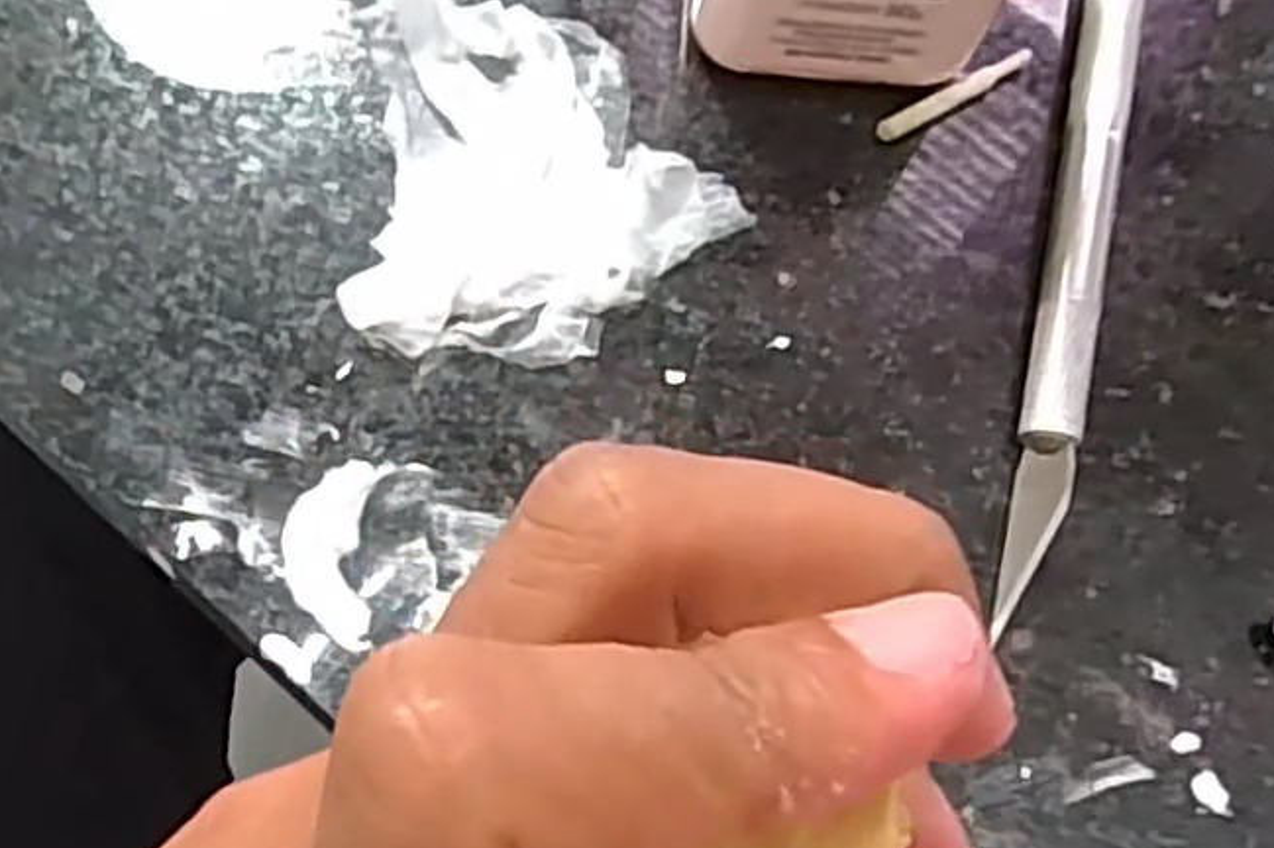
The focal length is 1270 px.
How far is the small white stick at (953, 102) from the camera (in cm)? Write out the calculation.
Opposite edges: (875, 139), (1032, 54)
Actual span ≈ 2.6 cm
Span in the image = √((1032 - 875)² + (139 - 54)²) = 179 px
Distance = focal length · actual span / span in the image = 1270 · 2.6 / 179 = 18.4 cm
